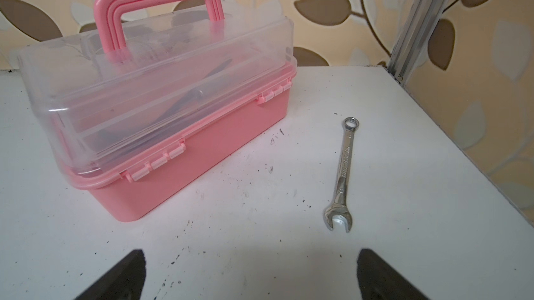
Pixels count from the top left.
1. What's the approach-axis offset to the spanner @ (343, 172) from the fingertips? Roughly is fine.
0.15m.
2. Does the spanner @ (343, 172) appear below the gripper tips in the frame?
No.
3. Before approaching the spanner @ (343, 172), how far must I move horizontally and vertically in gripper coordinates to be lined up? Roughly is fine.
Right 0.11m, down 0.06m.
